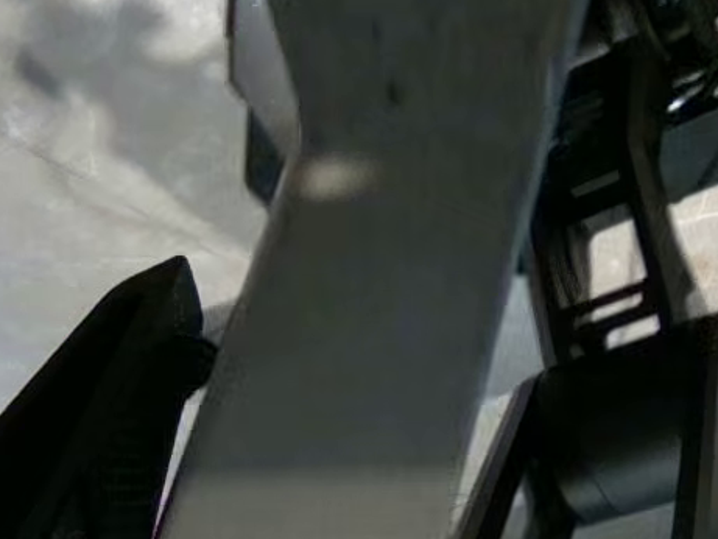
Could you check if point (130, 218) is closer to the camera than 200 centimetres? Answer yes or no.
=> Yes
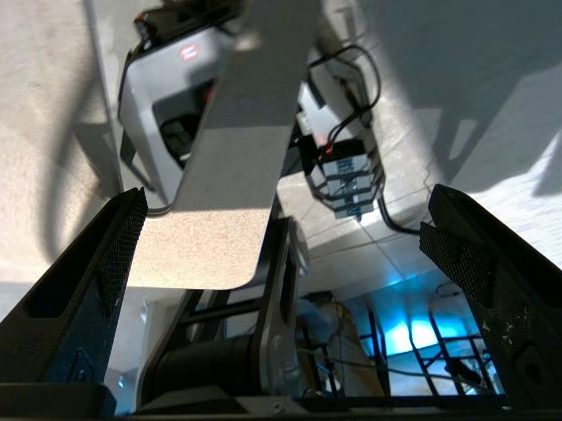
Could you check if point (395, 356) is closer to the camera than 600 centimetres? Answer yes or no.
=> Yes
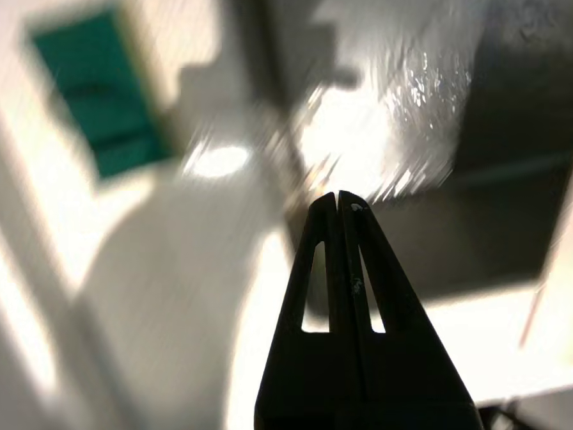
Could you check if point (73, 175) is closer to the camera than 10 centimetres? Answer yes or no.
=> No
